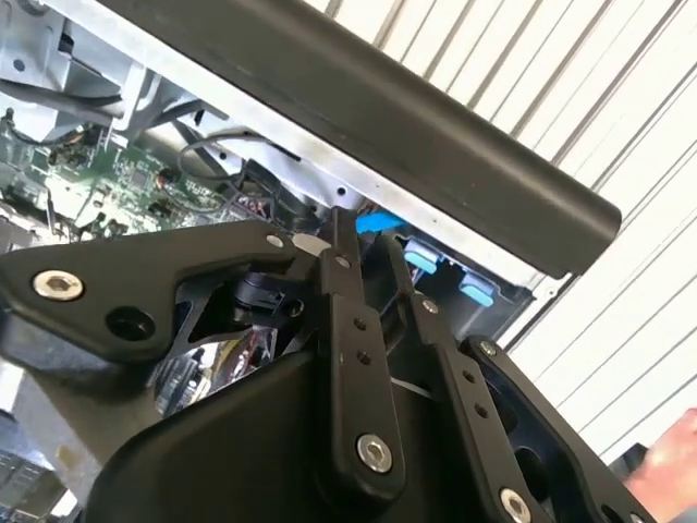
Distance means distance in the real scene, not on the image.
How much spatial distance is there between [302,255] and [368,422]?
0.06 m

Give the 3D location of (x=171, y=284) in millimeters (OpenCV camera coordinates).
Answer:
(-33, 5, 80)

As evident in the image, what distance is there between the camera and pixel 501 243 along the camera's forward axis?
180mm

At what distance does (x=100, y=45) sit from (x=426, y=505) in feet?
0.86

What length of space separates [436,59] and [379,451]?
0.943ft

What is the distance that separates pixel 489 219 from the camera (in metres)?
0.18

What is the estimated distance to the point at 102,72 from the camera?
0.23 meters

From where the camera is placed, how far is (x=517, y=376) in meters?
0.11

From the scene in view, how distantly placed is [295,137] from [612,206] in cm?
13.3

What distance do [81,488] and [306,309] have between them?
0.06 m

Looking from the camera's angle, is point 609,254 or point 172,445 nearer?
point 172,445

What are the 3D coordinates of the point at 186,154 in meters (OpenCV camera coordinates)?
(-0.127, -0.084, 0.342)

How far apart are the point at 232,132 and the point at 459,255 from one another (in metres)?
0.14

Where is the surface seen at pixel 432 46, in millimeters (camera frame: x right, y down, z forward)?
(58, -144, 290)

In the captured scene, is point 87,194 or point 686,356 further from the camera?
point 686,356

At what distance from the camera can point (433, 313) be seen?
0.13 m

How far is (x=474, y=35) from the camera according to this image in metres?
0.29

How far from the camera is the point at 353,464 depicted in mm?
61

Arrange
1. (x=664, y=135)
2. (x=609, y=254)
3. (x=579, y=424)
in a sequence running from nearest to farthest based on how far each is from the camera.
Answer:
1. (x=664, y=135)
2. (x=609, y=254)
3. (x=579, y=424)

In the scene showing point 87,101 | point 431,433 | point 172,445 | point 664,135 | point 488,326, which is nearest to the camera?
point 172,445

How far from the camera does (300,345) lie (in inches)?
4.11

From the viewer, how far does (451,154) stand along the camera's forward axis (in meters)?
0.17

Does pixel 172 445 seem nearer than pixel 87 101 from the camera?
Yes
